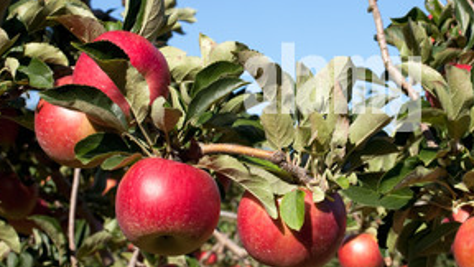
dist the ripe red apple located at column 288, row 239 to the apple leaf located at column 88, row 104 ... 6.8 in.
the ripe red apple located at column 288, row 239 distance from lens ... 27.1 in.
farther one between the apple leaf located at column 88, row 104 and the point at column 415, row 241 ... The point at column 415, row 241.
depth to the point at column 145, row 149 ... 27.0 in.
